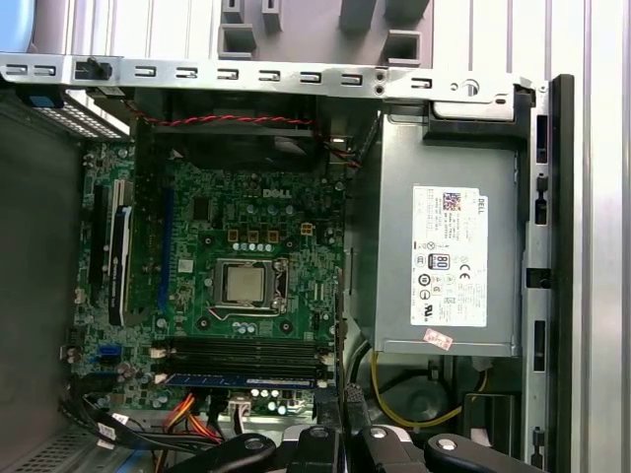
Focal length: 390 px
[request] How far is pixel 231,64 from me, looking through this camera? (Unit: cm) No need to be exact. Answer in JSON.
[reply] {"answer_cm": 21}
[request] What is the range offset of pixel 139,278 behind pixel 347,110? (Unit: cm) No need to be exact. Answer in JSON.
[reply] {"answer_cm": 7}
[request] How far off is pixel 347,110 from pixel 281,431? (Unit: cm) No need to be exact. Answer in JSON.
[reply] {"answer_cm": 28}
